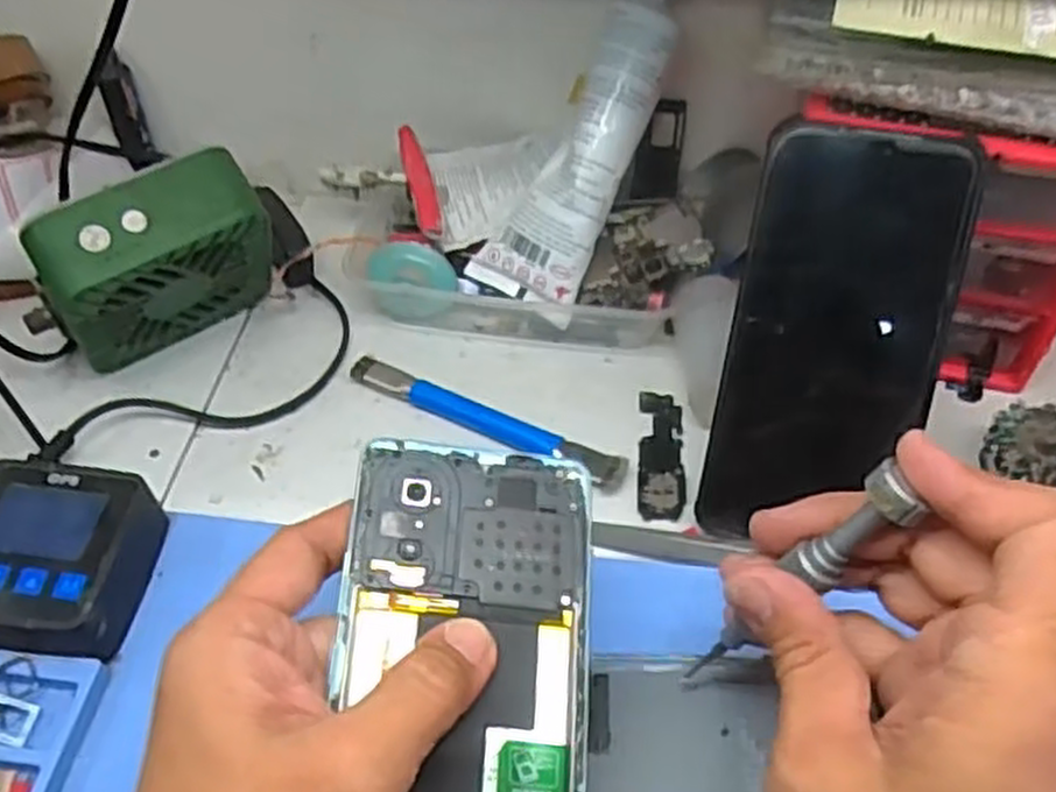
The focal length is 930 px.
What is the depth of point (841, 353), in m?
0.357
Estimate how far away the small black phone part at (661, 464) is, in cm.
41.3
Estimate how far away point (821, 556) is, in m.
0.281
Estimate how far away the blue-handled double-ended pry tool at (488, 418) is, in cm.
42.4
